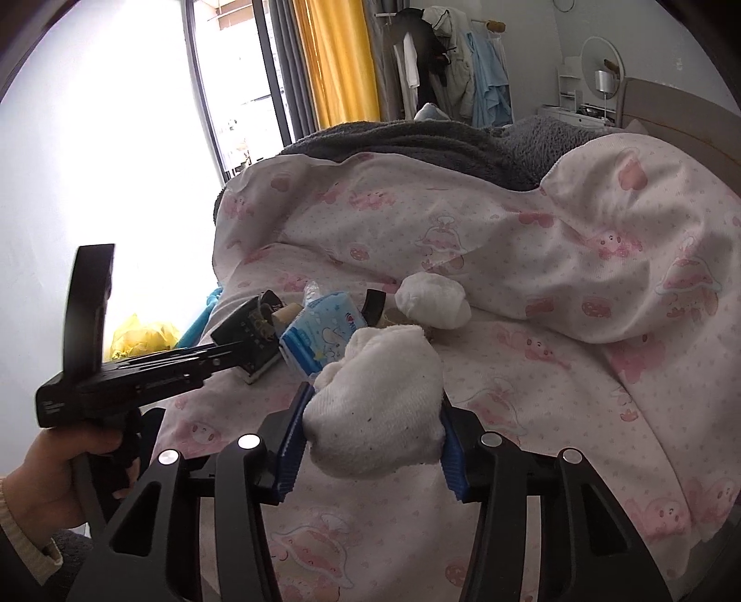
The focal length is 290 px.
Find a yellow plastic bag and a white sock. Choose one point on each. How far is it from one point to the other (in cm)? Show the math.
Yellow plastic bag: pixel (135, 339), depth ≈ 81.9 cm
White sock: pixel (371, 419), depth ≈ 9.2 cm
Offset across the image ≈ 90.4 cm
Depth offset = 81.9 − 9.2 = 72.7 cm
Straight-line distance = √(offset across the image² + depth offset²) = √(90.4² + 72.7²) = 116.0 cm
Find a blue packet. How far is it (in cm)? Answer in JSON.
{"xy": [315, 339], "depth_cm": 20.1}
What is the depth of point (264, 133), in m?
2.50
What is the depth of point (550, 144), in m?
0.21
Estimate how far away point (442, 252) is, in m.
0.27
